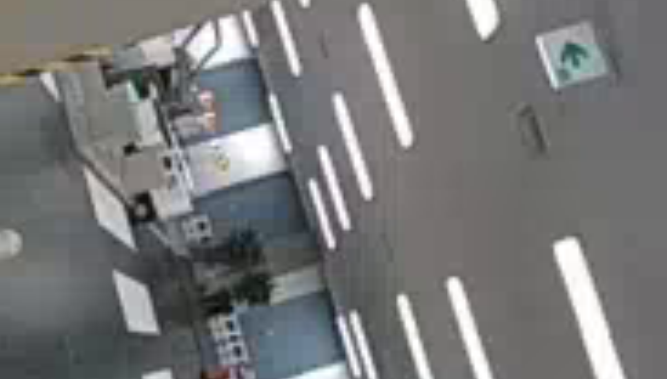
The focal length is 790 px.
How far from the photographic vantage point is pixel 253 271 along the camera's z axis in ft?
48.295

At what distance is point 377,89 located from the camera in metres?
7.340

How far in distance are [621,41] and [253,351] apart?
489.09 inches

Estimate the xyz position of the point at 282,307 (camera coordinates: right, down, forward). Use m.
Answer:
(-0.996, 2.252, 14.890)

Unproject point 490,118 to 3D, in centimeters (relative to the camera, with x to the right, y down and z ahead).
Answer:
(89.9, -40.8, 477.7)

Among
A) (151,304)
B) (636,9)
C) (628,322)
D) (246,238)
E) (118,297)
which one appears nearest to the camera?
(636,9)

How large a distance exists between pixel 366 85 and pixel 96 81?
253.4 centimetres

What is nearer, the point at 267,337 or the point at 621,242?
the point at 621,242

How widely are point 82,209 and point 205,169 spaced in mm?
8209

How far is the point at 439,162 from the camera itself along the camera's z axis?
6006 mm

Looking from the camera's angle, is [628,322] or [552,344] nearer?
[628,322]

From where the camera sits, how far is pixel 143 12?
271.0 cm

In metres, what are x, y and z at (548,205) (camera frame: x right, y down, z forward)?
(1.117, 0.093, 4.297)

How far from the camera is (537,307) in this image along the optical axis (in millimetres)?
4867

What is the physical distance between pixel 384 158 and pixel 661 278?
176.88 inches

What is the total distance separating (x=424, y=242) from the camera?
7.221 meters

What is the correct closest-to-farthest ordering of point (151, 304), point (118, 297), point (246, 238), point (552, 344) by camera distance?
point (552, 344), point (118, 297), point (151, 304), point (246, 238)

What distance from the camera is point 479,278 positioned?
587.4 centimetres

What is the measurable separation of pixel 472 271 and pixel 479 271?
20.7 cm

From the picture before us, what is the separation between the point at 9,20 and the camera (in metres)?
2.420

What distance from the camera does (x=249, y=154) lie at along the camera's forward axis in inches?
566.48

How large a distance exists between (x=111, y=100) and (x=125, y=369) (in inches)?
104.09

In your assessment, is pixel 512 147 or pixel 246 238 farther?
pixel 246 238
